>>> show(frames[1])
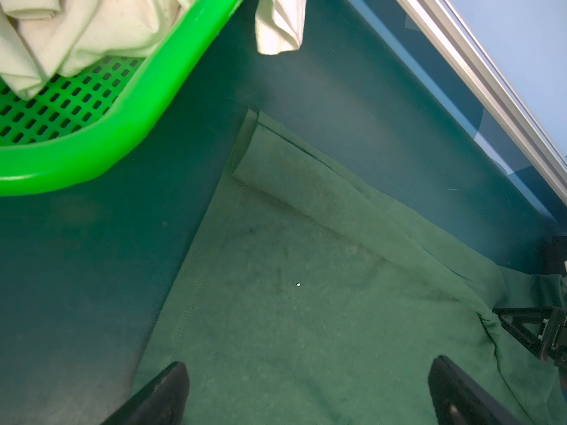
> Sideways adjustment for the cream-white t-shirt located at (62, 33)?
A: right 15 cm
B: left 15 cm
B
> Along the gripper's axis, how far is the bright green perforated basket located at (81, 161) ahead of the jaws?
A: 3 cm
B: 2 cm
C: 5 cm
A
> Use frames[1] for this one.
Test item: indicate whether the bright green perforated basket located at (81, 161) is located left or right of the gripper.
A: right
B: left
B
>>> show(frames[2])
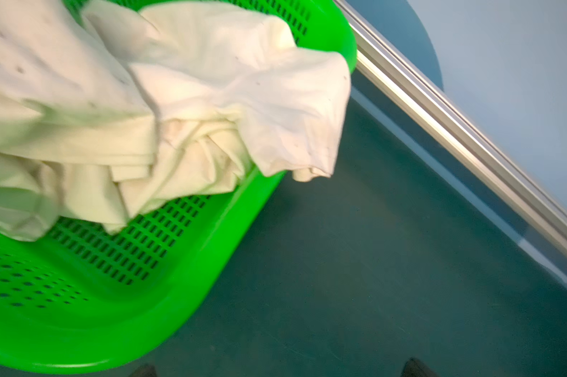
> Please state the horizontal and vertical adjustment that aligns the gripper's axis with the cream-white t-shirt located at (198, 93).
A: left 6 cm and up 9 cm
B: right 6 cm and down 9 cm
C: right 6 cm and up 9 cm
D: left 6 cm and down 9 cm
A
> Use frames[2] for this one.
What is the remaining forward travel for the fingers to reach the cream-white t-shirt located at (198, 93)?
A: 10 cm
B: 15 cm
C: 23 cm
B
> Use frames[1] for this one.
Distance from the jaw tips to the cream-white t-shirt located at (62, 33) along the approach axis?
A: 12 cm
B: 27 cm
A
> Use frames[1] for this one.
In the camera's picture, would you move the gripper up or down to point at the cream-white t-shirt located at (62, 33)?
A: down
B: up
B
